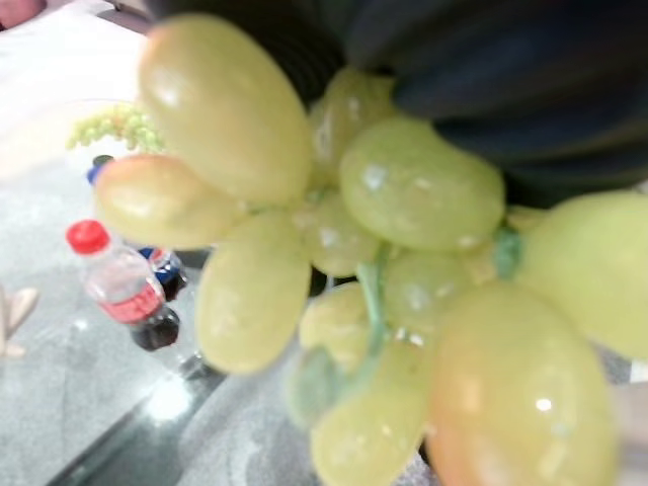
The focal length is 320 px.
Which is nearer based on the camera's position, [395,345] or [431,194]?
[431,194]

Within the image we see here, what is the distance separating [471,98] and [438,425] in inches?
2.34

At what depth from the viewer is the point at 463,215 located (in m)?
0.062

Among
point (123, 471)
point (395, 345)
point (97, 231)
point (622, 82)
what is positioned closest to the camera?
point (622, 82)

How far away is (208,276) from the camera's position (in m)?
0.077

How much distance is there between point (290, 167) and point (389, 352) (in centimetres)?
5.2

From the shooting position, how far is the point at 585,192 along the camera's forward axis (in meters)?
0.058

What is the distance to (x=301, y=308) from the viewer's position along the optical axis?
8.7cm

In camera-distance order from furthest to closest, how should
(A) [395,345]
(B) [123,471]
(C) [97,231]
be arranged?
1. (B) [123,471]
2. (C) [97,231]
3. (A) [395,345]

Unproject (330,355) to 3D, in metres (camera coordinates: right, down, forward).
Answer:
(0.000, 0.026, 0.087)

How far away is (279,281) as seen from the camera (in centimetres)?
7.7

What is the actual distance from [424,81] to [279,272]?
1.94 inches

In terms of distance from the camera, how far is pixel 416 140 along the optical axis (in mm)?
61

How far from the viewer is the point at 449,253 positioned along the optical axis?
0.070 meters

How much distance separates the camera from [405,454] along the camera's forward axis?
8.3cm

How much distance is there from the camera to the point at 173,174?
0.074 metres

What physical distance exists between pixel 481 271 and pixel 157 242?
0.078 meters

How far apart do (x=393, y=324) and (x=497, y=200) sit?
0.038 meters

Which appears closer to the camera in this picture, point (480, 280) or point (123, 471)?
point (480, 280)

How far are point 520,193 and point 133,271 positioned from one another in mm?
340

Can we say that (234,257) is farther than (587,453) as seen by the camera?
Yes

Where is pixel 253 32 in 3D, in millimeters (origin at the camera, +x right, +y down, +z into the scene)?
(-14, -42, 58)

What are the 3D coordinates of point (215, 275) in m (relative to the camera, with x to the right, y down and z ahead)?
(-0.027, 0.003, 0.075)
